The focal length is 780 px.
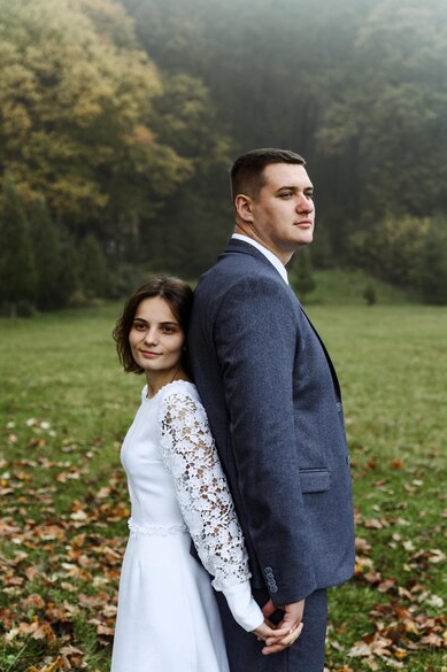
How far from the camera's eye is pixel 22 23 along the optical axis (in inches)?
1338

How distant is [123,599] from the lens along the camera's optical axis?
239cm

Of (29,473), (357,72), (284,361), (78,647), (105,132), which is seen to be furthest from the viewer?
(357,72)

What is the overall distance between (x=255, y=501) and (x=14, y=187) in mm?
25153

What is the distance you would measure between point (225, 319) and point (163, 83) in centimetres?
4073

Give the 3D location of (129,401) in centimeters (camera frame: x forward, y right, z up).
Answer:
(1179, -143, -100)

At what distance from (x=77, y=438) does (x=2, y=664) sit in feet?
18.8

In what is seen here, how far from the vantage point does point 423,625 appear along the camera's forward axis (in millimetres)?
4742

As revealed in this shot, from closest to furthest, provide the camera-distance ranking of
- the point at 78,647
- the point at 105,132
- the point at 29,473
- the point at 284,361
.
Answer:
the point at 284,361 → the point at 78,647 → the point at 29,473 → the point at 105,132

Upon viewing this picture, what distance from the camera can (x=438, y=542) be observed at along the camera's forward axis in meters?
6.21

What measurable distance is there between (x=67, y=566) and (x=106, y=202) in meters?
31.9

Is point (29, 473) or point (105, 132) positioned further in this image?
point (105, 132)

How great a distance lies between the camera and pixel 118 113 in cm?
3492

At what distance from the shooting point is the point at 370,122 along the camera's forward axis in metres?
41.7

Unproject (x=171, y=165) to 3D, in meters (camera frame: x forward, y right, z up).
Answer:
(37.99, -2.53, 8.32)

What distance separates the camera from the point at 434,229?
113ft

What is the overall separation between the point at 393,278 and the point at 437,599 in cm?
3243

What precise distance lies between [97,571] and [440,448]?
17.3 feet

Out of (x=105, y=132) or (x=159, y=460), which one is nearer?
(x=159, y=460)

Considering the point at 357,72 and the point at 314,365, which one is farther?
the point at 357,72

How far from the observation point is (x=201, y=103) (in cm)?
4206

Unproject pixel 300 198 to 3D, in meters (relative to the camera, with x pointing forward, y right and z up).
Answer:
(2.36, 0.23, 0.42)

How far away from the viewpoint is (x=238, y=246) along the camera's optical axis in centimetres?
242
